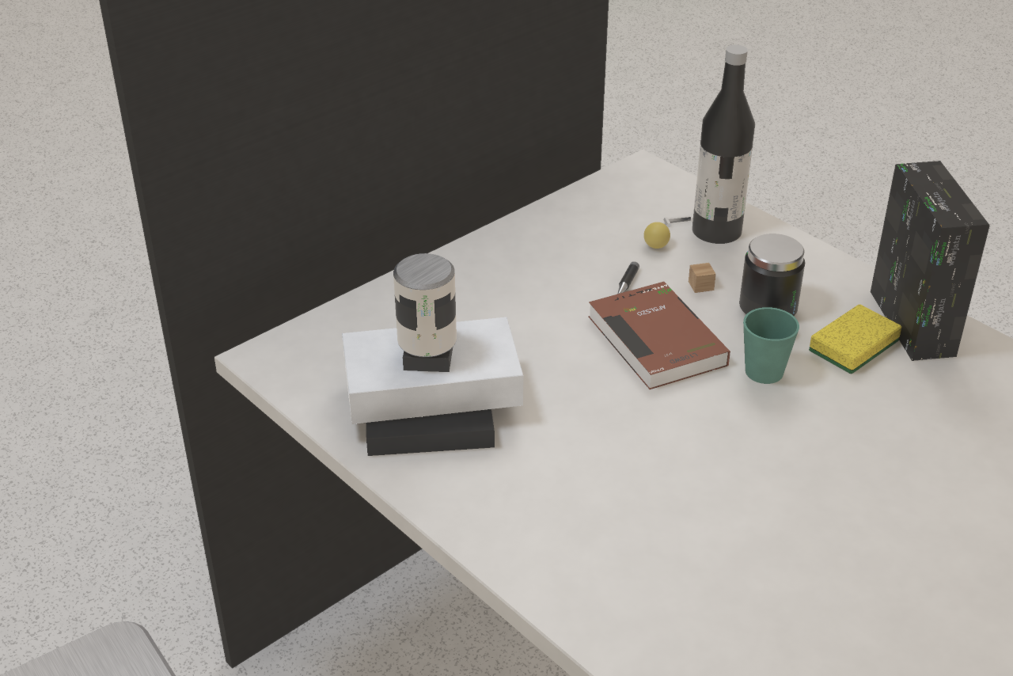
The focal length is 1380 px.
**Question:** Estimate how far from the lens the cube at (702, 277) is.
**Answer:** approximately 1.97 m

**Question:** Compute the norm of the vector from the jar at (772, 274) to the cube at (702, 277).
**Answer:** approximately 0.13 m

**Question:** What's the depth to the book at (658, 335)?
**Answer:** approximately 1.86 m

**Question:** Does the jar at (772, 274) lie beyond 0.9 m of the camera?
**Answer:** yep

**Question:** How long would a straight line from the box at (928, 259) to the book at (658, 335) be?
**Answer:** approximately 0.36 m

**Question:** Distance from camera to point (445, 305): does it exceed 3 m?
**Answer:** nope

